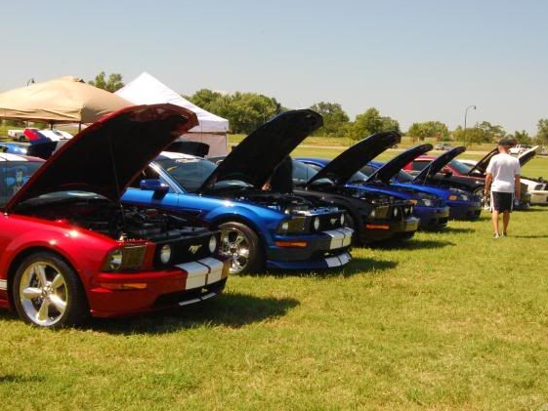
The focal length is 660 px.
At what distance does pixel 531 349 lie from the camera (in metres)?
5.17

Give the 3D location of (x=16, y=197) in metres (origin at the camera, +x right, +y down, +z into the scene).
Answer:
(-2.07, -0.06, 5.34)

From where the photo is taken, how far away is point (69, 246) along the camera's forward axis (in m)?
4.96

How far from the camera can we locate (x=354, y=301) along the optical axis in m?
6.51

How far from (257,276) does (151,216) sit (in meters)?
1.66

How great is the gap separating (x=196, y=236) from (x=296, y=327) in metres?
1.13

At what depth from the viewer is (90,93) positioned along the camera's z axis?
528 inches

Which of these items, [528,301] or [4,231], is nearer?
[4,231]

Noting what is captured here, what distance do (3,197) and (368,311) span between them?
11.2 feet

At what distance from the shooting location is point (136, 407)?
376 centimetres

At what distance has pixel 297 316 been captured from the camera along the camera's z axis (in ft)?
19.2

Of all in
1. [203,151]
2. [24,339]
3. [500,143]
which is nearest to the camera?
[24,339]

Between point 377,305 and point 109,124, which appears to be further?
point 377,305

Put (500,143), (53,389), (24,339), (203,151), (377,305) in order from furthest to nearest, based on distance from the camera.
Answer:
(203,151) → (500,143) → (377,305) → (24,339) → (53,389)

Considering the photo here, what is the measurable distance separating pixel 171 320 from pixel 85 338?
2.72 feet

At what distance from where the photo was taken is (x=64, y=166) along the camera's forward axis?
17.8ft

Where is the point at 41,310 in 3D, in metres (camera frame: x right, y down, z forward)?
(-1.82, 0.83, 5.20)

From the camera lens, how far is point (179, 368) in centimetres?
439

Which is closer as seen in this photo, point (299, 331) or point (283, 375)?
point (283, 375)

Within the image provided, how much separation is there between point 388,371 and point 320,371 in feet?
1.53

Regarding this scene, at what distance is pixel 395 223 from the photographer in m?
9.34

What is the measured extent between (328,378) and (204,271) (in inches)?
61.9

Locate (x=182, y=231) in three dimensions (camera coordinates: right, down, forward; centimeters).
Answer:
(-79, 23, 568)
